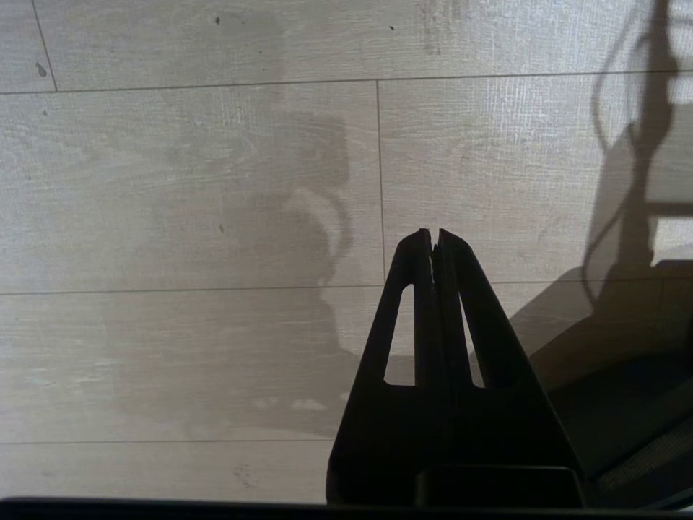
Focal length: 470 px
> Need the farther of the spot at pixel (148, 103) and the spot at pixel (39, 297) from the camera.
the spot at pixel (39, 297)
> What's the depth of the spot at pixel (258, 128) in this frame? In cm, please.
around 43.4 cm
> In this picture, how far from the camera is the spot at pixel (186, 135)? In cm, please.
around 44.4 cm
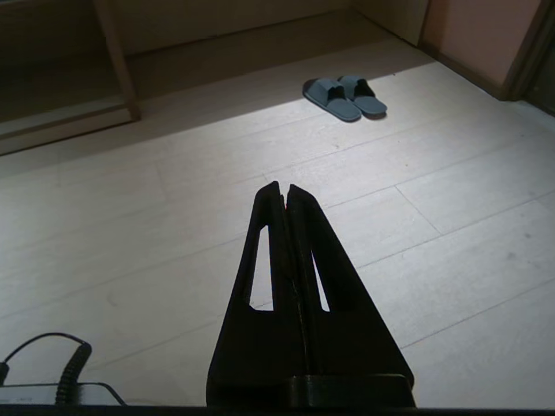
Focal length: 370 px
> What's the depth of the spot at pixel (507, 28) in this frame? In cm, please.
around 123.2 cm
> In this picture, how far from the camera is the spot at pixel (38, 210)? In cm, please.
around 99.9 cm
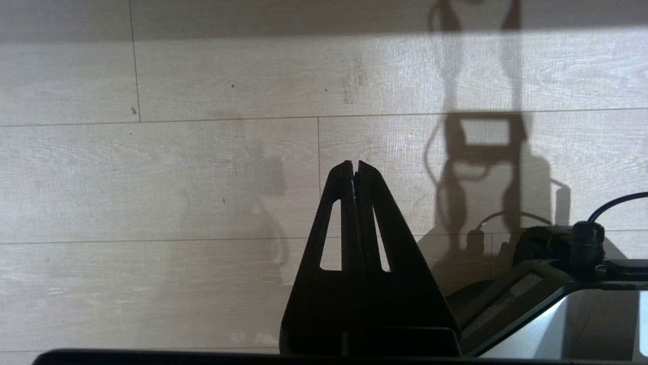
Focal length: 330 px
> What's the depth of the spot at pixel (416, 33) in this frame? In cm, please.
around 50.0 cm
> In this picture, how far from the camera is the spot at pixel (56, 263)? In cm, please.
around 56.0 cm
